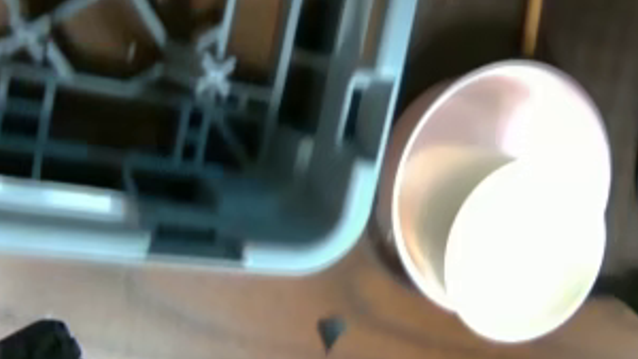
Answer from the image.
> How far from the camera would you say the spot at pixel (524,279) is? Roughly is fine.
About 28 cm
> How far apart, point to point, are the spot at pixel (43,88) and the spot at pixel (86,30)? Roughly is fine.
About 3 cm
> Please tell me the depth of the spot at pixel (143,292) as seen from the camera. Roughly is fine.
About 32 cm
> I need the depth offset of the spot at pixel (54,58) relative to the spot at pixel (403,35), please. Roughly is fine.
About 4 cm
